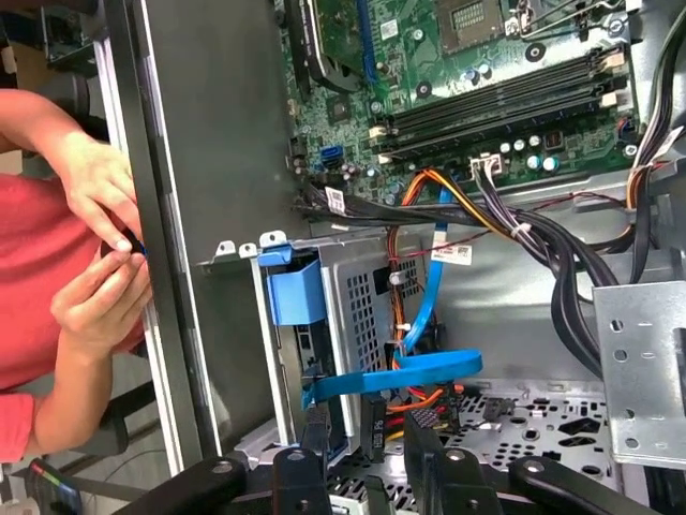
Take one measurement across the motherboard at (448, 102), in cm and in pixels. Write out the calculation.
Real size ≈ 24.9 cm
Edge pixels: (288, 102), (634, 102)
Size in pixels = 634 - 288 = 346 px
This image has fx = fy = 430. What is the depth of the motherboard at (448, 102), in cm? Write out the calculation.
Depth = focal length * real size / size in pixels = 430 * 24.9 / 346 = 30.9 cm
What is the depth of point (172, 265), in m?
0.236
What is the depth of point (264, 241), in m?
0.216
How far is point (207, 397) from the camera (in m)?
0.241
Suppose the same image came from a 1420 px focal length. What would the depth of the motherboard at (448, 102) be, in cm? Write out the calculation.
Depth = focal length * real size / size in pixels = 1420 * 24.9 / 346 = 102.2 cm
